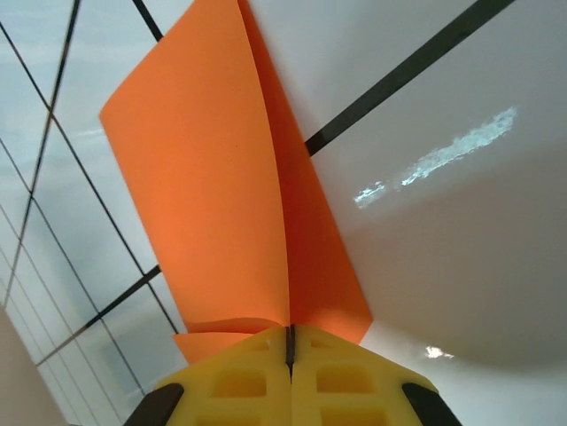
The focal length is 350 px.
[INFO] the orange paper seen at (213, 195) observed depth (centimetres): 11.9
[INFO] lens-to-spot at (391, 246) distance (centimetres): 8.5
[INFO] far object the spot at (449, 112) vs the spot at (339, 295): spot at (339, 295)
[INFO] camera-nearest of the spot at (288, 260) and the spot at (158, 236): spot at (288, 260)
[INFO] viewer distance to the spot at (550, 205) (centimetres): 6.2
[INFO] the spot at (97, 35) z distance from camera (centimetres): 13.1
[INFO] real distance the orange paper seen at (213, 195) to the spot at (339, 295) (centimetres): 5.4
